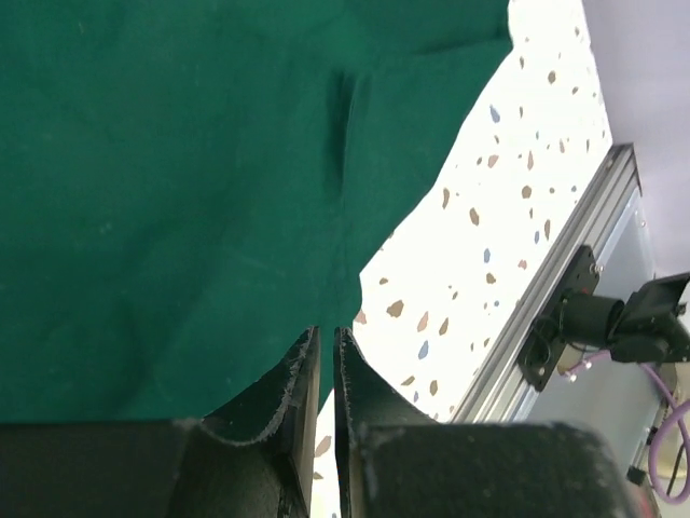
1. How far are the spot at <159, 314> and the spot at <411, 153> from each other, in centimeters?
Approx. 20 cm.
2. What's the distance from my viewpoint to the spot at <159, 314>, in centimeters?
Approx. 18 cm.
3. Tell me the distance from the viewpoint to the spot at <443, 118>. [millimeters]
Approx. 326 mm.
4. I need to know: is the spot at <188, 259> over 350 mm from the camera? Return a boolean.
False
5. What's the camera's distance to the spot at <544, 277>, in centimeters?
Approx. 51 cm.
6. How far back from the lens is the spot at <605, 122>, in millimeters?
Approx. 576 mm.
